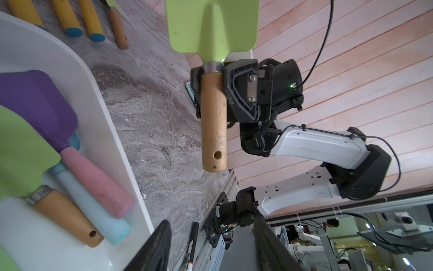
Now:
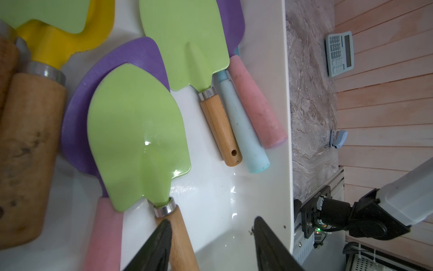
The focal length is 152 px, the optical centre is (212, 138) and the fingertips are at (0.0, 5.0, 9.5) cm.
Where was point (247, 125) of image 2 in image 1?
[96, 206]
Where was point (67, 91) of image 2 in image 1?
out of view
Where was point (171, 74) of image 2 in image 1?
out of view
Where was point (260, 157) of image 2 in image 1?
[116, 228]
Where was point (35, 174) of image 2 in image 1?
out of view
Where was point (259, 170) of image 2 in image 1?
[118, 240]
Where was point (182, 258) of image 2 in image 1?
out of view
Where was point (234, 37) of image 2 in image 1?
[66, 128]
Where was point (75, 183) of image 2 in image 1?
out of view
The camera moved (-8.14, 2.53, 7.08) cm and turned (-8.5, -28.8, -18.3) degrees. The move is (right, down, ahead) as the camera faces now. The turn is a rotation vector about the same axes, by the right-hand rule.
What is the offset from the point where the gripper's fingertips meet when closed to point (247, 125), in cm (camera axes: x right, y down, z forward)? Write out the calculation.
In image 1: (96, 206)
Lens distortion: small
Corrected for the turn = (96, 206) rotated by (8.5, 28.8, 18.3) degrees = (182, 150)
Disparity in x = 182 - 247 = -65 px
Pixels from centre = 182 - 212 = -30 px
Depth = (focal length · move right - pixels from centre · move ahead) / disparity = (152 · (-8.14) - (-30) · 7.08) / (-65) = (-1237.28 - (-212.4)) / (-65) = -1024.88 / (-65) = 15.8 cm
Right of the camera ≈ 3.6 cm
Down from the camera ≈ -1.2 cm
Offset = (right, down, depth) - fingertips = (3.6, -1.2, 15.8) - (0.0, 5.0, 9.5) = (3.6, -6.2, 6.3) cm
Between the fingers? no
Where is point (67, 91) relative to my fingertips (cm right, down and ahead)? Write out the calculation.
In image 1: out of view, so can't triangulate
Estimated depth ≈ 10.1 cm
Right of the camera ≈ -9.7 cm
Down from the camera ≈ -2.9 cm
Offset = (right, down, depth) - fingertips = (-9.7, -2.9, 10.1) - (0.0, 5.0, 9.5) = (-9.7, -7.9, 0.6) cm
Between the fingers? no
